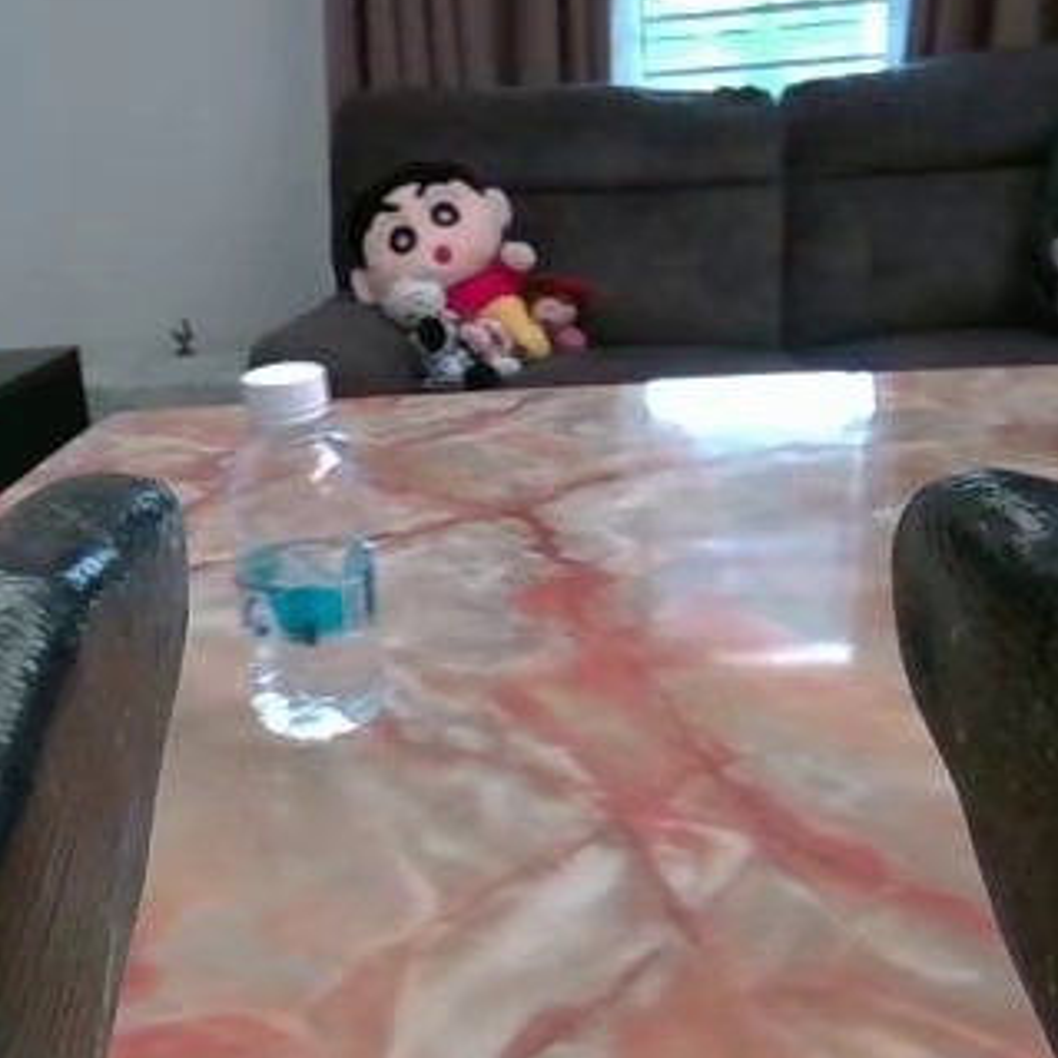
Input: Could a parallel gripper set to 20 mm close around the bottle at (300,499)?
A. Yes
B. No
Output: B. No
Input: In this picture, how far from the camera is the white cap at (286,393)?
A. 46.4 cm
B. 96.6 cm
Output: A. 46.4 cm
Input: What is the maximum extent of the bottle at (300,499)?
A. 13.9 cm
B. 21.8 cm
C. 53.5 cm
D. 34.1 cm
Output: A. 13.9 cm
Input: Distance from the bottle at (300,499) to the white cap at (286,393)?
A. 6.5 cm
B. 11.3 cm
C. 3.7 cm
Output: C. 3.7 cm
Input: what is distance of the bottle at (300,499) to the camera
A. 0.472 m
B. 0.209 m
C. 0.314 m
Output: A. 0.472 m
